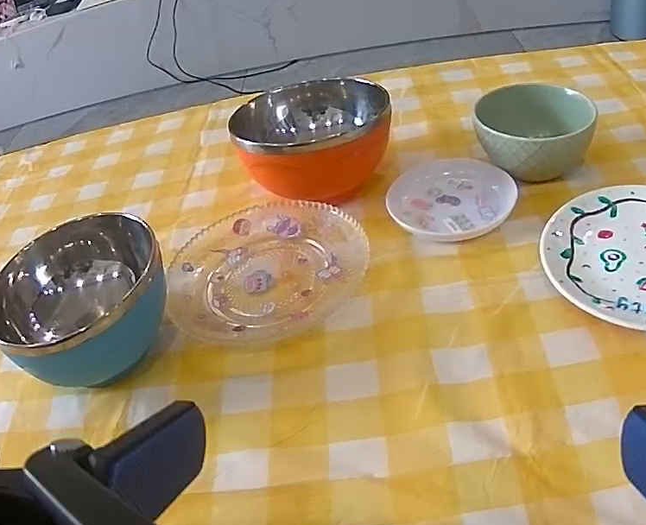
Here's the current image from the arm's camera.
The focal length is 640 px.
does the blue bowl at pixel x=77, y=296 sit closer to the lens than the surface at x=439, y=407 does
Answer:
no
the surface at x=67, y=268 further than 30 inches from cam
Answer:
no
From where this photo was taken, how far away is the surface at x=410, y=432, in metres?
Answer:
approx. 0.32 metres
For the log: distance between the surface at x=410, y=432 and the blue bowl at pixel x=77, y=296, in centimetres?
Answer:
approx. 23 centimetres
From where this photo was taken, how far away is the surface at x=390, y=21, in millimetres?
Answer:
approx. 1671 millimetres
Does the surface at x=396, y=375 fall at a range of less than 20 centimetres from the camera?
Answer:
no
